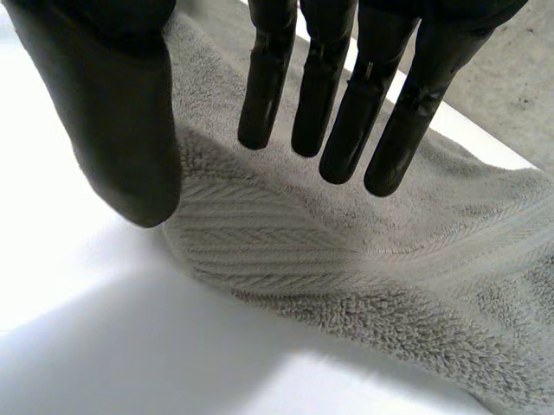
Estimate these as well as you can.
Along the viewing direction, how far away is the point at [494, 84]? Its depth is about 63 centimetres.
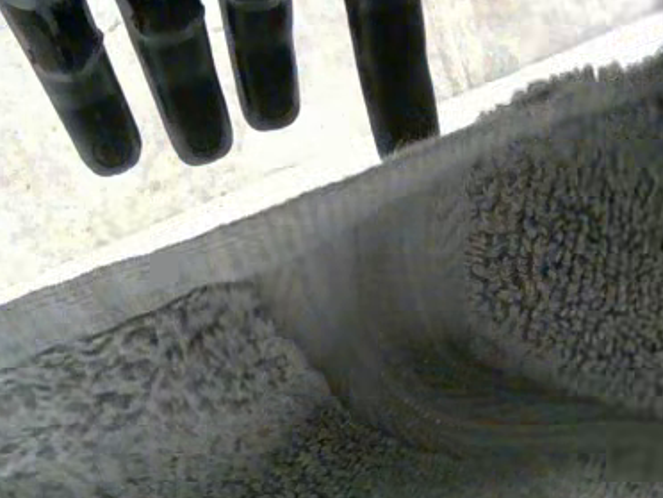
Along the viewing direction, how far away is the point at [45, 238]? Its depth is about 57 centimetres.
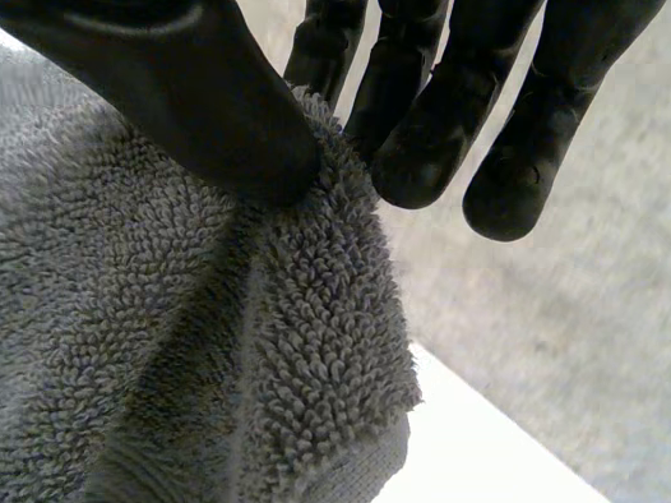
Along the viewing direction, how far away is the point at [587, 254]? Its depth is about 58 centimetres.
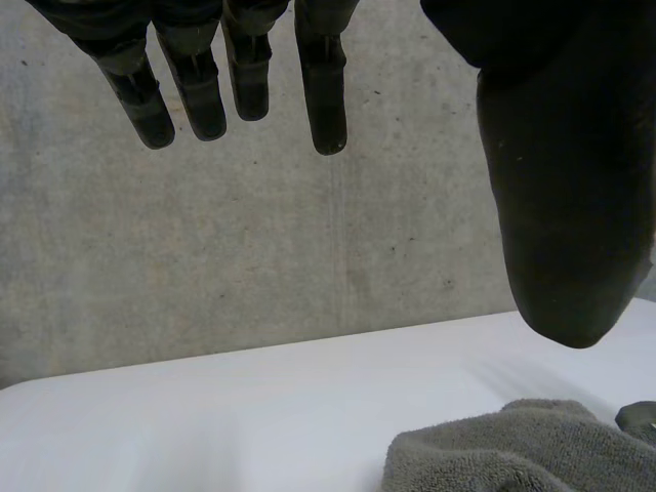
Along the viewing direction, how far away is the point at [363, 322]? Its depth is about 74 centimetres.
